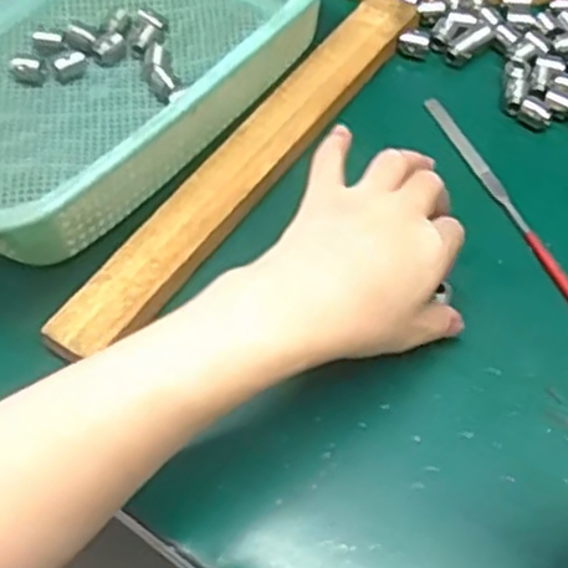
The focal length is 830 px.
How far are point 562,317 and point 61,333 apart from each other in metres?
0.258

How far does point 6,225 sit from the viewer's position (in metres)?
0.388

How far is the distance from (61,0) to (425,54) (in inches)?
9.34

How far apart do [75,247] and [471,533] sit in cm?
24.8

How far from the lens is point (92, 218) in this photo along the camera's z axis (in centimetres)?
43.8

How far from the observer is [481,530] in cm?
37.4

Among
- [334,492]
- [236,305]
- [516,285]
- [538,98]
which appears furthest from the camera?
[538,98]

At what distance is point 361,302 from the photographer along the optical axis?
343 millimetres

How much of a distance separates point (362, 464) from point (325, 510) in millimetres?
29

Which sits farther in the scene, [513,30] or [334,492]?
[513,30]

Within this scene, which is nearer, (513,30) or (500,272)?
(500,272)

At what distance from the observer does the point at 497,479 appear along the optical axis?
1.264ft

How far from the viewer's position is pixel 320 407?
1.337ft

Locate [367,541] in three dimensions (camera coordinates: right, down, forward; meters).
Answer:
(0.039, 0.120, 0.373)

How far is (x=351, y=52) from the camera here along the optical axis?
52.5cm

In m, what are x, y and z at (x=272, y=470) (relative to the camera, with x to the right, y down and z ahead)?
(-0.005, 0.089, 0.391)

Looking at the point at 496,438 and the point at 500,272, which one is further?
the point at 500,272

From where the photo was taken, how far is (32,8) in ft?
1.856

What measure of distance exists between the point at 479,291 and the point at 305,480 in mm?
142

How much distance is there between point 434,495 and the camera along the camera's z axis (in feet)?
1.261

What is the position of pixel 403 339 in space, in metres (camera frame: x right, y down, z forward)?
(0.054, 0.026, 0.373)

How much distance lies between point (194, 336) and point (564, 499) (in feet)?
0.633

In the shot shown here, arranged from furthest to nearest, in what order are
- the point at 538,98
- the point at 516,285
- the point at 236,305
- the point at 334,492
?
1. the point at 538,98
2. the point at 516,285
3. the point at 334,492
4. the point at 236,305
